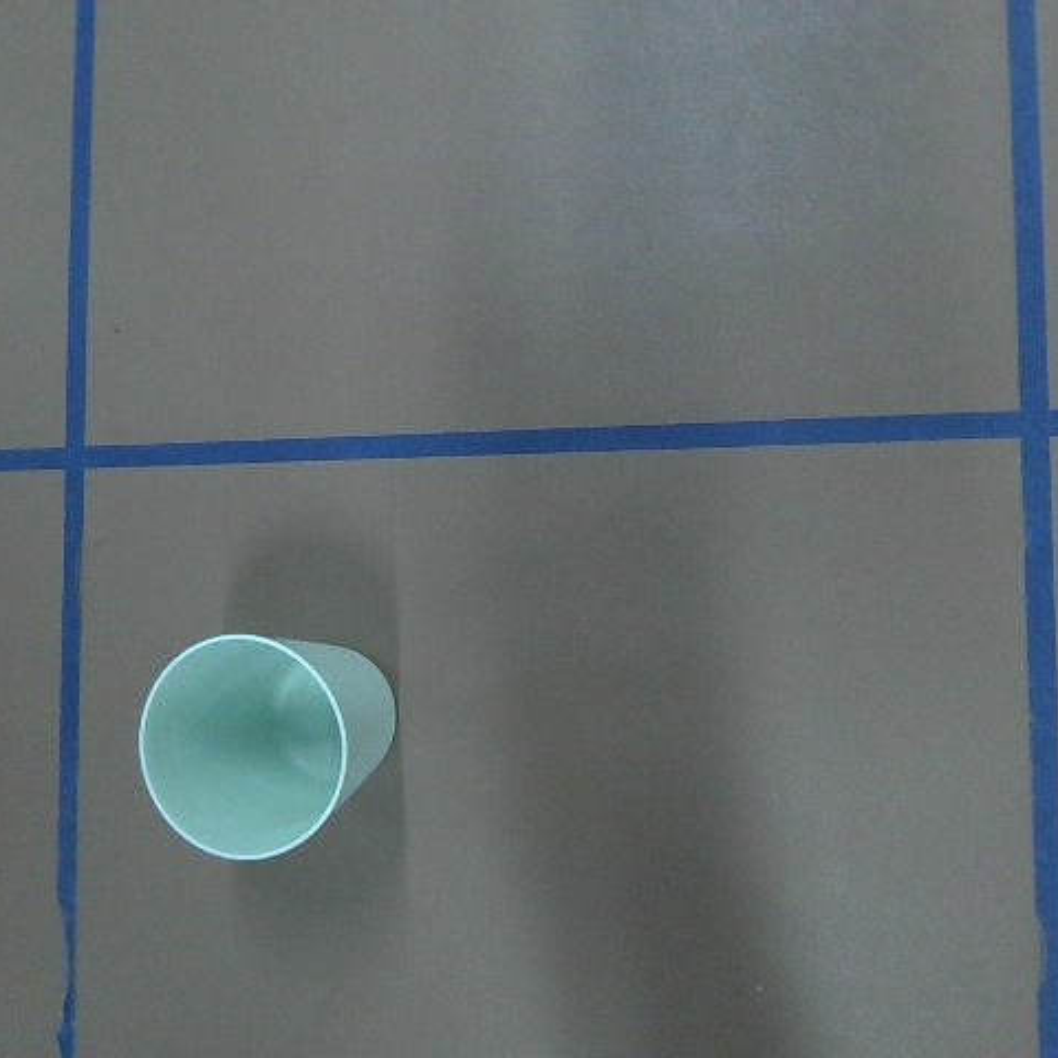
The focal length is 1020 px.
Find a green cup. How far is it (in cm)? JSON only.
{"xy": [263, 728], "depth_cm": 43.0}
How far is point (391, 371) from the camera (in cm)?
43.4
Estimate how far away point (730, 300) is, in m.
0.406
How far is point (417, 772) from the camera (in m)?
0.423
